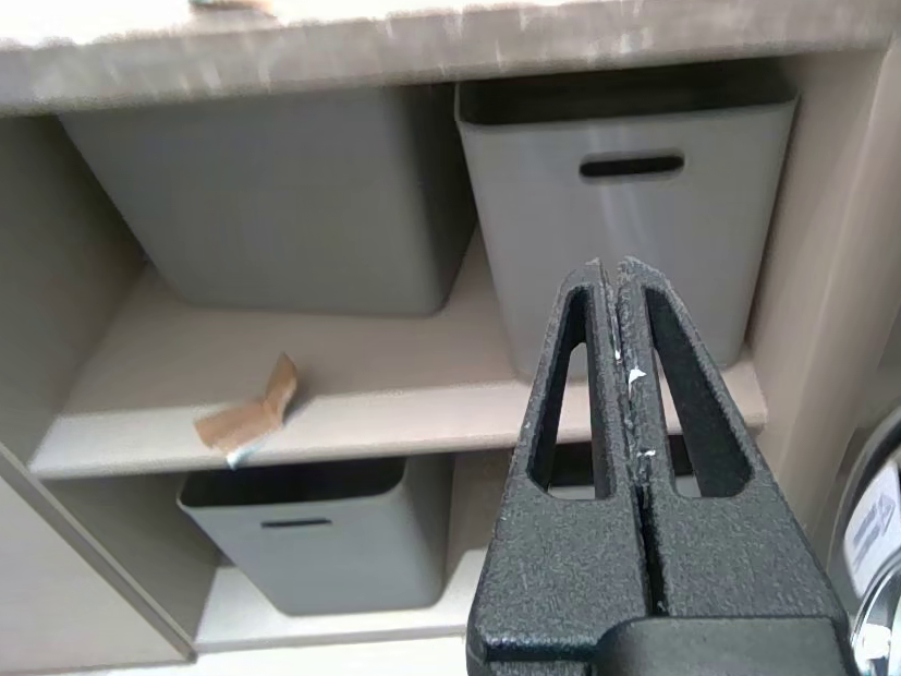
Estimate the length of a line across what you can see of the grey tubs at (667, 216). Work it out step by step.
Real size ≈ 23.4 cm
Endpoints: (482, 232), (772, 208)
Size in pixels = sqrt((772 - 482)^2 + (232 - 208)^2) = 291 px
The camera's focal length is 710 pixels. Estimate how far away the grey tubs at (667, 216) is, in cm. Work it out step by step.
Distance = focal length * real size / size in pixels = 710 * 23.4 / 291 = 57.1 cm
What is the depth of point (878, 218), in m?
0.455
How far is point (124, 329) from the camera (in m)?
0.810
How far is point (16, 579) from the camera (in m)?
0.771
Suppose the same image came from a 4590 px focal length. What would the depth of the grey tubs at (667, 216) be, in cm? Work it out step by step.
Distance = focal length * real size / size in pixels = 4590 * 23.4 / 291 = 369.1 cm
